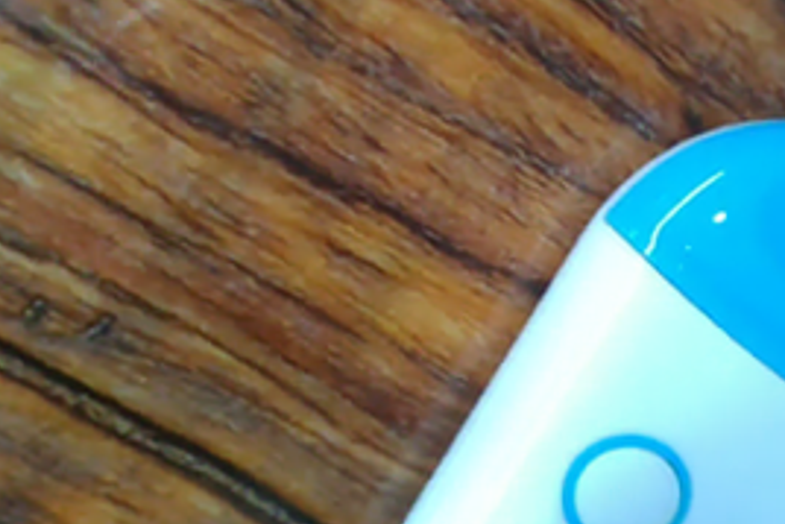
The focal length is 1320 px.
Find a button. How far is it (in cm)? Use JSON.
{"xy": [628, 481], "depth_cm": 26.2}
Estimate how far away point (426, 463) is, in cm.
28.1
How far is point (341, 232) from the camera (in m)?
0.263
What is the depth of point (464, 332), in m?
0.275
